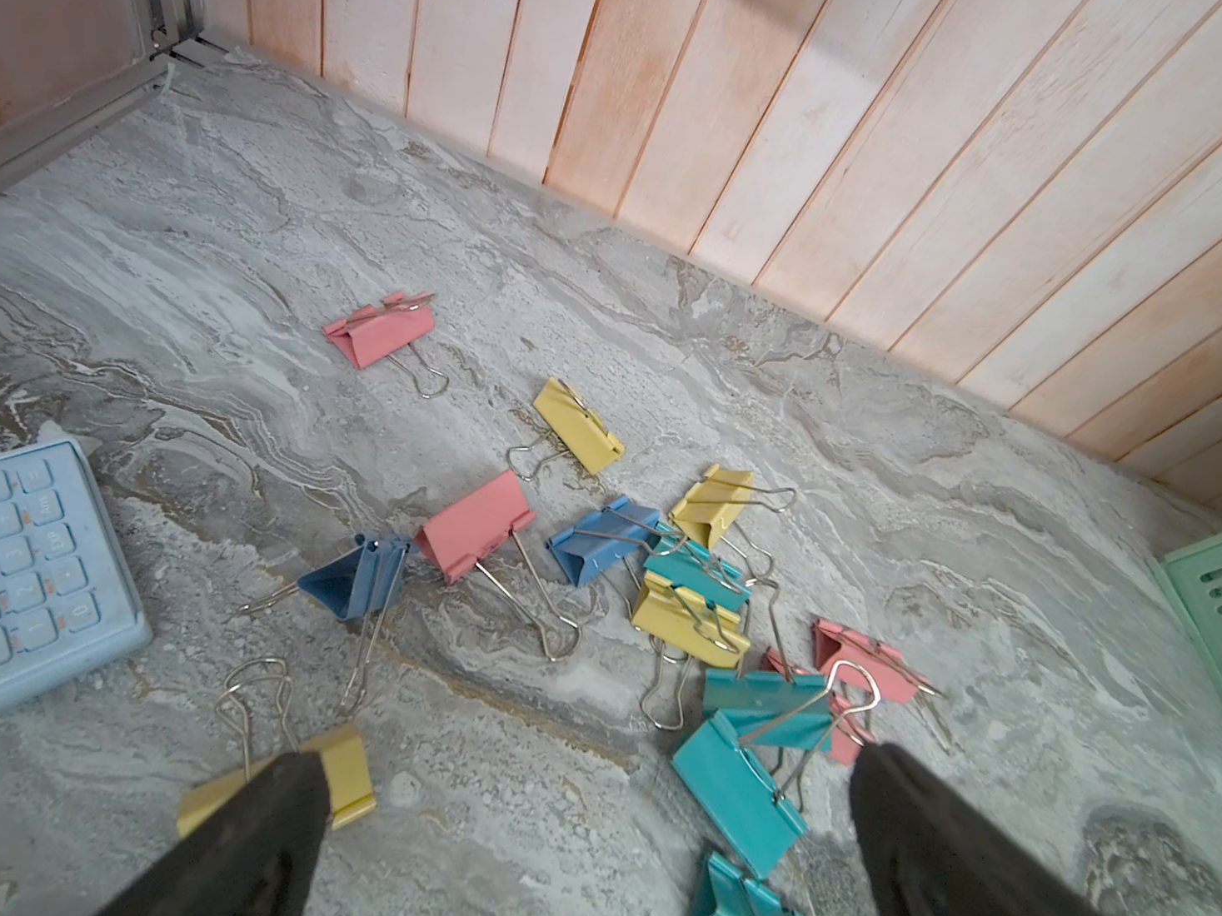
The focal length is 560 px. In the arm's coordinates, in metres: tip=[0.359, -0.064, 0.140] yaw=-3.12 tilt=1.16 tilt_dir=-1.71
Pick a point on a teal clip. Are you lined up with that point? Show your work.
Teal clip: at (738, 908)
Where the gripper would land if lowered vertically: (459, 840)
Gap right in the image: about 0.098 m
Gap up in the image: about -0.017 m
Image right, in the arm's axes = (cos(yaw), sin(yaw)) = (cos(-3.12), sin(-3.12)) = (-1.000, -0.022)
Image up, in the arm's axes = (-sin(yaw), cos(yaw)) = (0.022, -1.000)
Move = gap right * image right + gap up * image up = 0.098 * (-1.000, -0.022) + (-0.017) * (0.022, -1.000) = (-0.098, 0.015) m
Goal = tip + move = (0.359, -0.064) + (-0.098, 0.015) = (0.261, -0.049) m
Distance to move = sqrt((-0.098)^2 + 0.015^2) = 0.099 m
Lined up (within 0.02 m)? 0.099 >= 0.02, so no
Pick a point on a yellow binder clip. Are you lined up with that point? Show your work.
Yellow binder clip: at (571, 419)
Where the gripper would land if lowered vertically: (459, 840)
Gap right in the image: about 0.032 m
Gap up in the image: about 0.173 m
Image right, in the arm's axes = (cos(yaw), sin(yaw)) = (cos(-3.12), sin(-3.12)) = (-1.000, -0.022)
Image up, in the arm's axes = (-sin(yaw), cos(yaw)) = (0.022, -1.000)
Move = gap right * image right + gap up * image up = 0.032 * (-1.000, -0.022) + 0.173 * (0.022, -1.000) = (-0.028, -0.174) m
Goal = tip + move = (0.359, -0.064) + (-0.028, -0.174) = (0.331, -0.238) m
Distance to move = sqrt((-0.028)^2 + (-0.174)^2) = 0.176 m
Lined up (within 0.02 m)? 0.176 >= 0.02, so no
